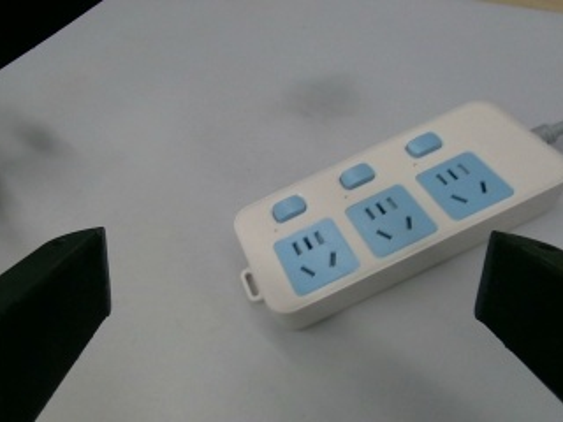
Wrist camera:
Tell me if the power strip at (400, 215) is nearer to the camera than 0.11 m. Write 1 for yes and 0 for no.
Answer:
0
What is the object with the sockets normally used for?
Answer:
It is used to plug in several electrical devices at once.
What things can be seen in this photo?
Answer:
A white and blue power strip with part of its cord, a pale tabletop, and the dark fingers of a gripper.
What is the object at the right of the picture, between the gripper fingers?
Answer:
It is a white power strip with blue outlets and switches.
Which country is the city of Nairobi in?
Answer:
Nairobi is in Kenya.
